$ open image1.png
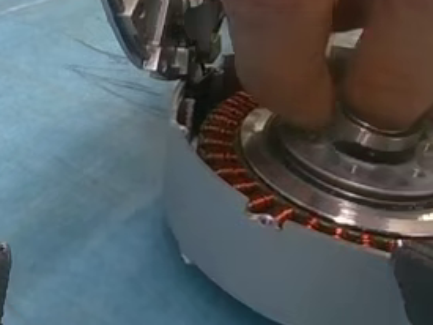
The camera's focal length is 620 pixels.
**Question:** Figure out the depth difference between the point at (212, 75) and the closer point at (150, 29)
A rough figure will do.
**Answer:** roughly 1 inch

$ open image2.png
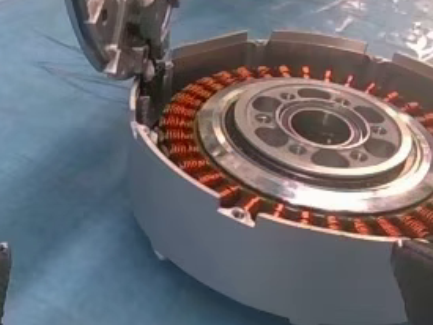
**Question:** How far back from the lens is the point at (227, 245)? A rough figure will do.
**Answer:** roughly 5 inches

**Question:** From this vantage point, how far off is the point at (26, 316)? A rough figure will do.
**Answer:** roughly 5 inches

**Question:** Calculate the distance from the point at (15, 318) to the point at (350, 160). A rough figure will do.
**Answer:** roughly 3 inches

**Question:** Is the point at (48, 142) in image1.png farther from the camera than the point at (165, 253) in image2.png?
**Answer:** yes

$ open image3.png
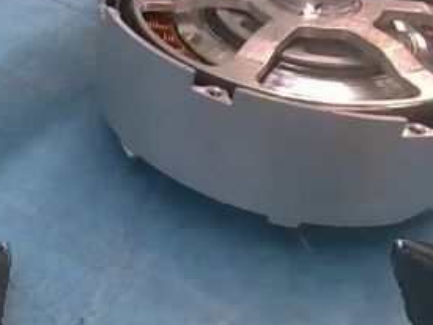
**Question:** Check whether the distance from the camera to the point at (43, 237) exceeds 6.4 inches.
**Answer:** no

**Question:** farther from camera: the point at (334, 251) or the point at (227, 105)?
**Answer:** the point at (334, 251)

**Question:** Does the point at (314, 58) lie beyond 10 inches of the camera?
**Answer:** no

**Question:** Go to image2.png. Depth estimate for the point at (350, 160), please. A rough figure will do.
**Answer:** roughly 6 inches

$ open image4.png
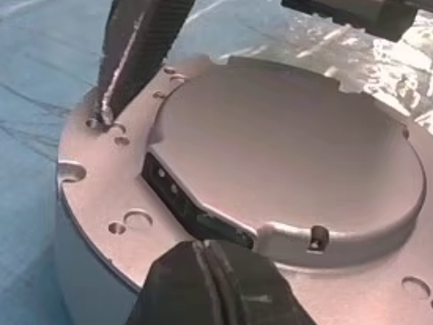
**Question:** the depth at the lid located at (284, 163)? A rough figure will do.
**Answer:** roughly 5 inches

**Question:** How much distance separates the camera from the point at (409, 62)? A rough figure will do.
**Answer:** roughly 11 inches

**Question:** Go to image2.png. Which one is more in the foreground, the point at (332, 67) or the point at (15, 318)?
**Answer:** the point at (15, 318)

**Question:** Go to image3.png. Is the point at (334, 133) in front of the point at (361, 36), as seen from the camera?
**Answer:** yes

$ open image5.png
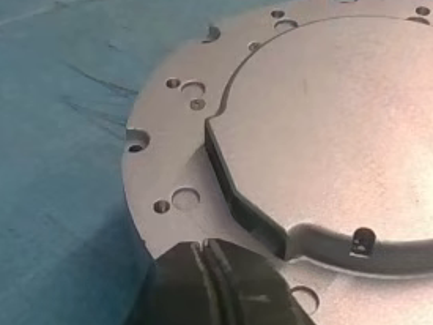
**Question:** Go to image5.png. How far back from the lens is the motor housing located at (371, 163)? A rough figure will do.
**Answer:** roughly 5 inches

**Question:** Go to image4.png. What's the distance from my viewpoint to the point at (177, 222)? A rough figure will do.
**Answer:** roughly 4 inches

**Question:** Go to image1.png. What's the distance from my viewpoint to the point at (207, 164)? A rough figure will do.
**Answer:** roughly 5 inches

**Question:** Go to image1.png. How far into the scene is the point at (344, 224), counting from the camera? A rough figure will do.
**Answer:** roughly 5 inches

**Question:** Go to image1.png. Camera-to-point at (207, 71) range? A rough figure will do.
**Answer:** roughly 6 inches

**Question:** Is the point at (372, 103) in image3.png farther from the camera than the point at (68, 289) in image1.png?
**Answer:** no

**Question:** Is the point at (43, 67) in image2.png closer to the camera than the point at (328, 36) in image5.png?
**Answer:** no

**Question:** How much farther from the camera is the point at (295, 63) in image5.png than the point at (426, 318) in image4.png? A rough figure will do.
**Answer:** 1 inch

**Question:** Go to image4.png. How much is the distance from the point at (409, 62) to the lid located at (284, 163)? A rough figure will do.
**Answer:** roughly 7 inches

